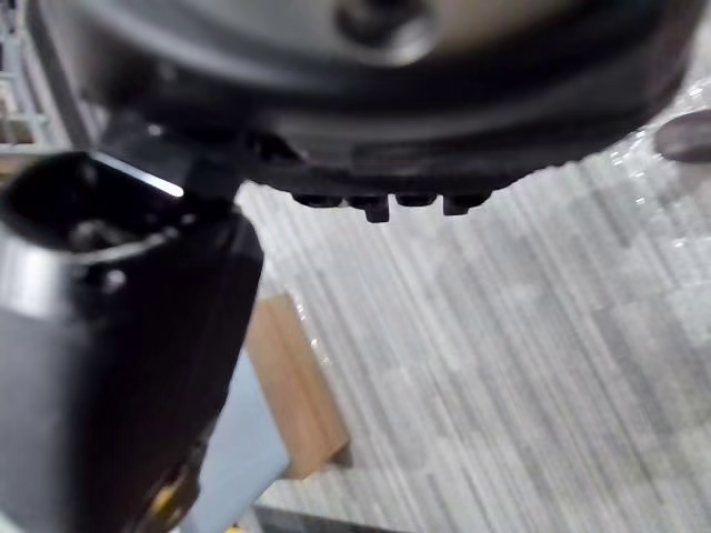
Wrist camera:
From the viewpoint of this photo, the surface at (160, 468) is 7.1 cm away.
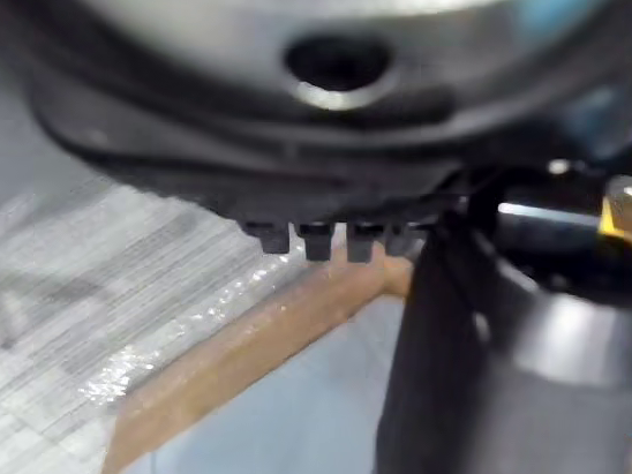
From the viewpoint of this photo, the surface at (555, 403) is 4.2 cm away.
